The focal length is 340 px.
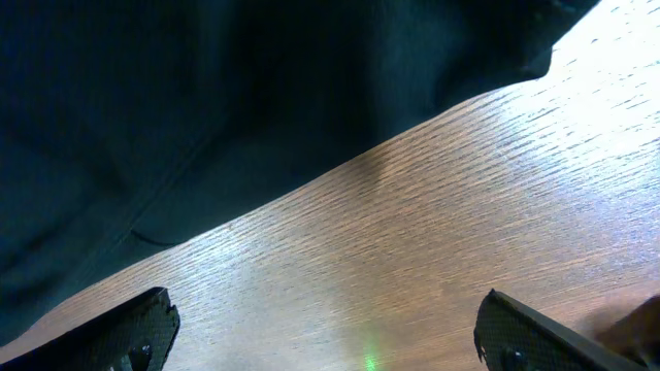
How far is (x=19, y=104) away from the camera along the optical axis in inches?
4.20

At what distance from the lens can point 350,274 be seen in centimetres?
16.0

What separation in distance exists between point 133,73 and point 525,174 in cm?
13.1

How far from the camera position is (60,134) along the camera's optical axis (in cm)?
11.4

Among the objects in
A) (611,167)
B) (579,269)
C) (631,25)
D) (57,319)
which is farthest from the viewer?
(57,319)

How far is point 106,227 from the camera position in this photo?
144 mm

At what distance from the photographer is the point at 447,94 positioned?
96 mm

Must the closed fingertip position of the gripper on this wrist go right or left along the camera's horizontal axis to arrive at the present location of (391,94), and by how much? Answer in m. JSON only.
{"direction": "right", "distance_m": 0.019}

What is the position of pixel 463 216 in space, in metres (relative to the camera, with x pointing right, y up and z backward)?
(0.054, -0.013, -0.131)

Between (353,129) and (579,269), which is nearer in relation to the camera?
(353,129)

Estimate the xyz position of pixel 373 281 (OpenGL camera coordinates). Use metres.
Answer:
(0.023, -0.047, -0.163)

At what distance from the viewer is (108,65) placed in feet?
0.317

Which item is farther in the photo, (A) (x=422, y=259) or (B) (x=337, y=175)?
(A) (x=422, y=259)

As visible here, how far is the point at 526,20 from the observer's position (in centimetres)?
8.2

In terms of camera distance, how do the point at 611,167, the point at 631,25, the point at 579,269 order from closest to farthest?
the point at 631,25
the point at 611,167
the point at 579,269

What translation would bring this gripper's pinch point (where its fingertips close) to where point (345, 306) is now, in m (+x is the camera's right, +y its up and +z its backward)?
(0.010, -0.031, -0.084)

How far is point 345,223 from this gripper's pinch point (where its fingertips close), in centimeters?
4.6

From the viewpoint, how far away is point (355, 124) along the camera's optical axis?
0.340ft

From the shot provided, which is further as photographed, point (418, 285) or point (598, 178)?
point (418, 285)

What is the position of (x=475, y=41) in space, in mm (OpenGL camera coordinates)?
(39, 37, -87)

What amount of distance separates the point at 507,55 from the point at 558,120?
30mm

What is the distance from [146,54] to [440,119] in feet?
0.290

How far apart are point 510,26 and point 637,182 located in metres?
0.081

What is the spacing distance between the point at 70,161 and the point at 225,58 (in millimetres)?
76

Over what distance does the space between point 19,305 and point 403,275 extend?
0.222 meters

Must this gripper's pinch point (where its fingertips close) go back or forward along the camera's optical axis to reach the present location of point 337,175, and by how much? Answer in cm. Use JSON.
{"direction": "forward", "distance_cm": 2.5}

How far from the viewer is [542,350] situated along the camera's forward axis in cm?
6.9
